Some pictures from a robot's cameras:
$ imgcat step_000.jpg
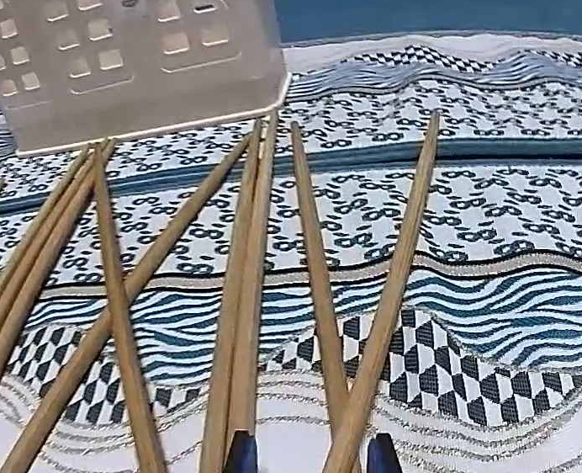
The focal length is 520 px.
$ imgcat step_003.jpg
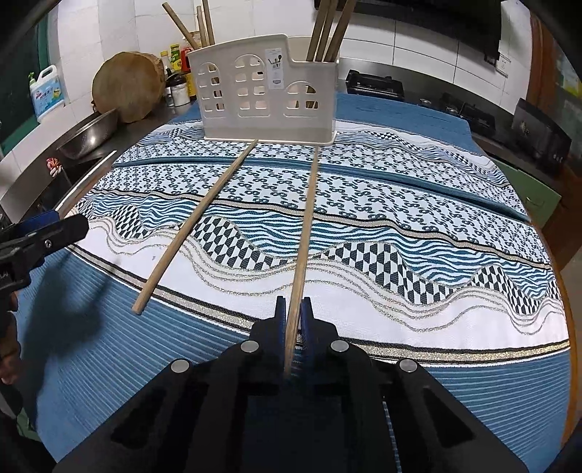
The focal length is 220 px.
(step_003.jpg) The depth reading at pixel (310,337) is 3.5 inches.
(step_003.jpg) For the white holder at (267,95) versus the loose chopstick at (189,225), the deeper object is the white holder.
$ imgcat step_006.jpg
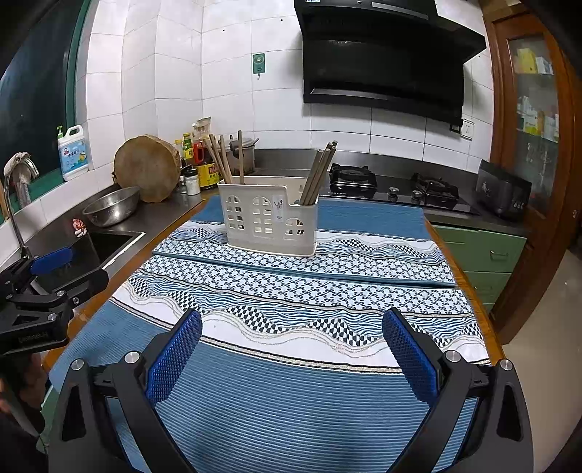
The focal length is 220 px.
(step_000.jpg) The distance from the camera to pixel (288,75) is 12.8 inches.
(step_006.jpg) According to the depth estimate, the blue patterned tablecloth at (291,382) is 9.1 inches from the camera.
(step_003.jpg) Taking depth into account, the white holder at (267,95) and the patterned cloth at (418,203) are 8.0 inches apart.
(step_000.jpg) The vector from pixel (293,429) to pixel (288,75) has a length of 9.5 inches.
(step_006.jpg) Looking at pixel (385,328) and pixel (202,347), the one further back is pixel (202,347).
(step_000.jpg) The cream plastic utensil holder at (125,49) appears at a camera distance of 10.5 inches.
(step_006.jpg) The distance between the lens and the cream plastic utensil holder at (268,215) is 16.2 inches.
